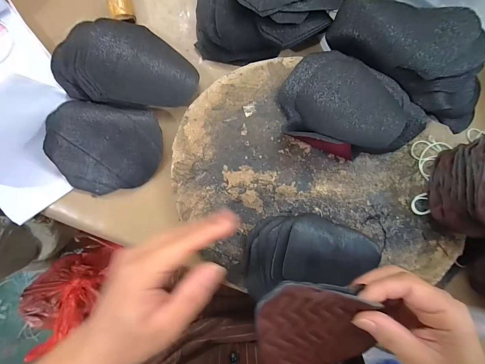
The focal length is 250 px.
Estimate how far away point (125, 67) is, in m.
0.255
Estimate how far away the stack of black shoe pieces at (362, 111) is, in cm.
27.2
